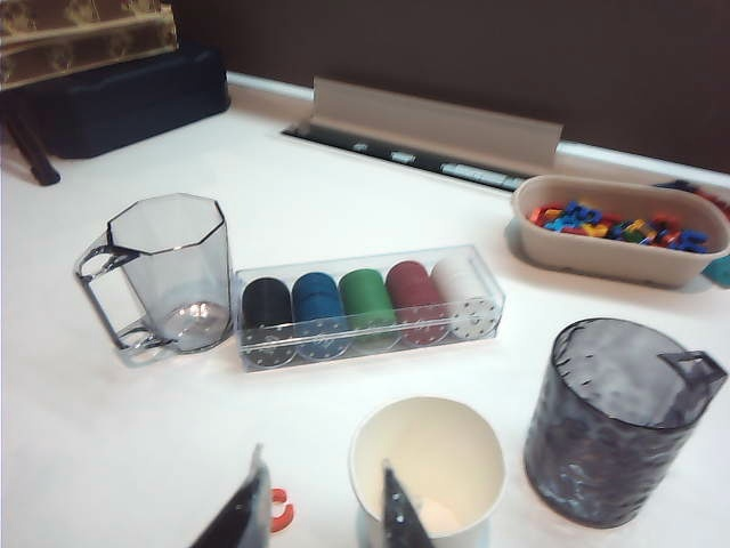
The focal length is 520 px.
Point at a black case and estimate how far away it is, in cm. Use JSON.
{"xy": [97, 111], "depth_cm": 65.7}
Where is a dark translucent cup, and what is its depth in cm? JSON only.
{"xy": [624, 394], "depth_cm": 32.3}
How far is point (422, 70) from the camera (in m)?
0.724
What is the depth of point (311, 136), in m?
0.743
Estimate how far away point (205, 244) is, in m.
0.354
